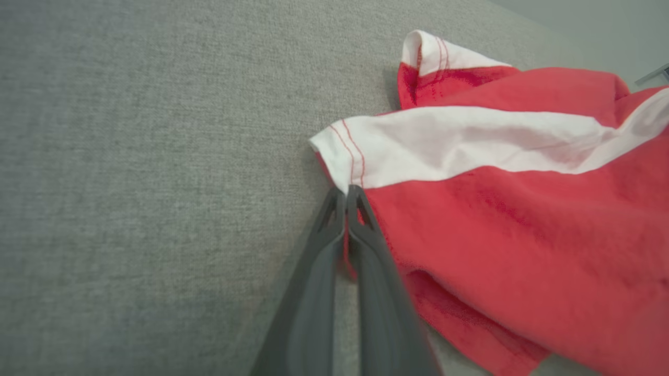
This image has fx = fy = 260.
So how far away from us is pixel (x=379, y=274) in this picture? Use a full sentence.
The estimated depth of pixel (x=379, y=274) from the camera is 66 mm.

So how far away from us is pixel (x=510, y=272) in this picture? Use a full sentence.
The estimated depth of pixel (x=510, y=272) from the camera is 109 mm.

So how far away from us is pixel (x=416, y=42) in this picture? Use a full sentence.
The estimated depth of pixel (x=416, y=42) from the camera is 130 mm.

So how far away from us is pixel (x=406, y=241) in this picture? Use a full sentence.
The estimated depth of pixel (x=406, y=241) from the camera is 105 mm.

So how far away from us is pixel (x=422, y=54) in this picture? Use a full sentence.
The estimated depth of pixel (x=422, y=54) from the camera is 128 mm.

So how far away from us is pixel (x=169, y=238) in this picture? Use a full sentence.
The estimated depth of pixel (x=169, y=238) from the camera is 85 mm.

